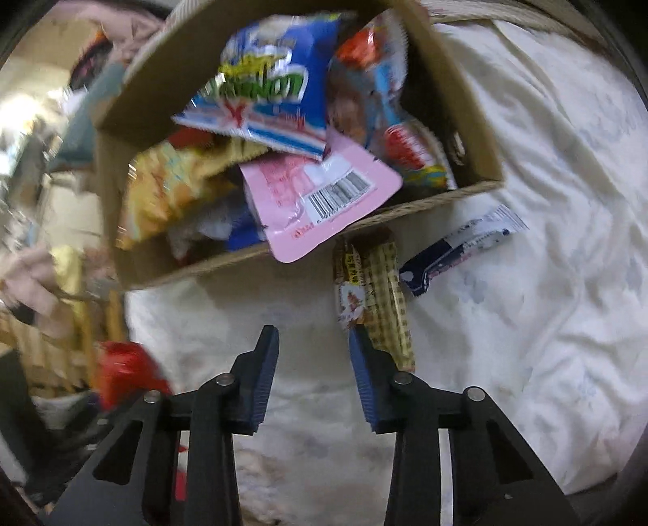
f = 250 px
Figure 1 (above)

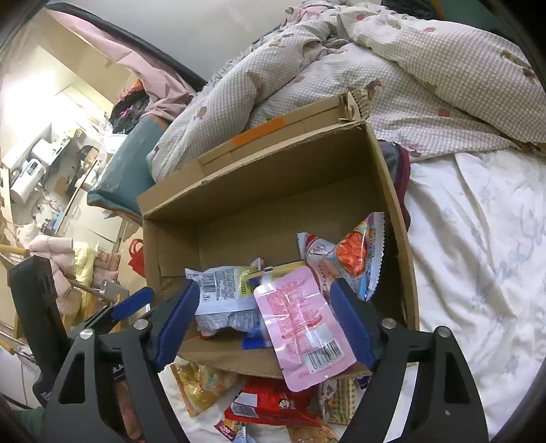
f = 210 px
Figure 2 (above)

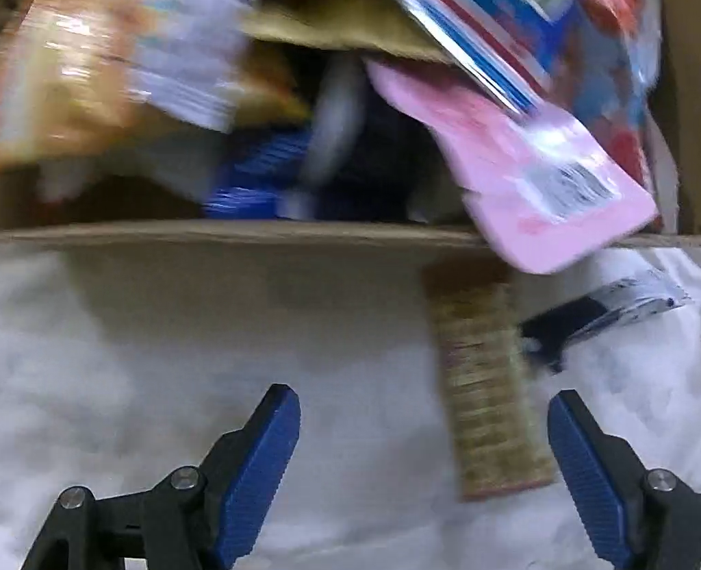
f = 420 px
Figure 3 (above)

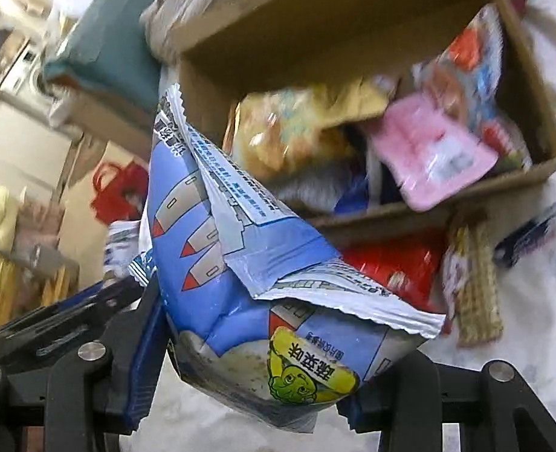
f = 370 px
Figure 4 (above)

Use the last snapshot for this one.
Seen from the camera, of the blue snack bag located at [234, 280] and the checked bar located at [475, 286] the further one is the checked bar.
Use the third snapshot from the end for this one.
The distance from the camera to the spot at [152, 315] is 3.0 inches.
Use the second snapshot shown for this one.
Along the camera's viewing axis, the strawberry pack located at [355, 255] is 5.9 inches out.
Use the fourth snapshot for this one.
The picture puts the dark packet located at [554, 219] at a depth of 7.9 inches.
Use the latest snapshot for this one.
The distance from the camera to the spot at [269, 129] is 11.4 inches.
